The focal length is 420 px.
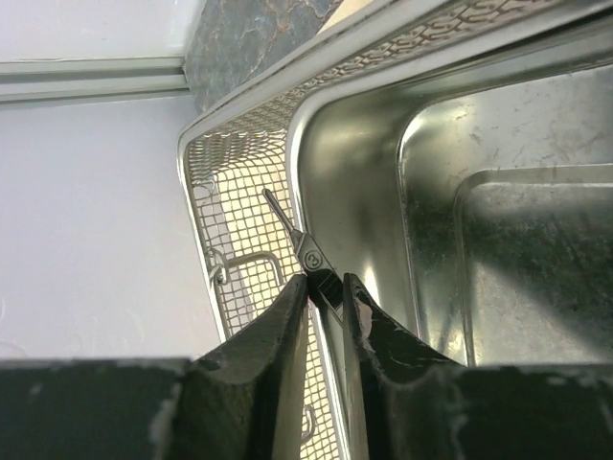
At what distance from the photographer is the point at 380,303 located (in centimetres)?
16.8

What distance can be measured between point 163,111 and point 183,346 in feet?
0.795

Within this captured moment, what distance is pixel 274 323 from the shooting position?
9.8cm

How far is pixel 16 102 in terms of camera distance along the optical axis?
38.6cm

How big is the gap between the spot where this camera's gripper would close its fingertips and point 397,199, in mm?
48

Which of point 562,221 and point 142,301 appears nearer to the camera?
point 562,221

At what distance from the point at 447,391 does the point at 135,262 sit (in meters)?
0.418

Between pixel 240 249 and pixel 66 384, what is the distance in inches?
7.30

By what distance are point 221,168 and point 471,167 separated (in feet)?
0.406

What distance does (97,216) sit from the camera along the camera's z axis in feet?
1.319

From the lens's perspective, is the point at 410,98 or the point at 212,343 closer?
the point at 410,98

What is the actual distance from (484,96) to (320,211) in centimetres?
6.8

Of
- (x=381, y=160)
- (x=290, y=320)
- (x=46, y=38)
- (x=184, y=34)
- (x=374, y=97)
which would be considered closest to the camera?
(x=290, y=320)

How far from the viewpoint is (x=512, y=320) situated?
136 mm

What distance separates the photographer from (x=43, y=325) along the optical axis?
1.216 feet

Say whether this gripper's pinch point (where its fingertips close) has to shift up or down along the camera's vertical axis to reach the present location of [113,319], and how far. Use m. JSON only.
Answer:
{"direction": "down", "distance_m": 0.064}

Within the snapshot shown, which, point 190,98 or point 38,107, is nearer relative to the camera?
point 38,107

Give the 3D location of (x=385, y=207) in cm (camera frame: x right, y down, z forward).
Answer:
(3.2, -0.9, 16.6)

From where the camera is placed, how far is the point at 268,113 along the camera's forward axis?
0.469 ft

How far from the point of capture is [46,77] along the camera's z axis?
0.384 meters

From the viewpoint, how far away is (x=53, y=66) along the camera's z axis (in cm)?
38.3

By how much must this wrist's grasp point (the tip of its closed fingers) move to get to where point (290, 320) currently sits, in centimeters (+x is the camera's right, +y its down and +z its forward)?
(-1.0, 0.2, -5.0)

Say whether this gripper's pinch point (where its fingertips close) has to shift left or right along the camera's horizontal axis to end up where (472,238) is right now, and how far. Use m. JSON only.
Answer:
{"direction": "right", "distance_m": 0.052}

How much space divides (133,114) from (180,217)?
113 mm

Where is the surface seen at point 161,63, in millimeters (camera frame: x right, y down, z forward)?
(-145, -167, 423)

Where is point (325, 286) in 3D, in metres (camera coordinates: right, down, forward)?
(0.006, 0.019, 0.140)

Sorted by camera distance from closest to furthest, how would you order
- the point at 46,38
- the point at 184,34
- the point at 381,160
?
the point at 381,160
the point at 46,38
the point at 184,34
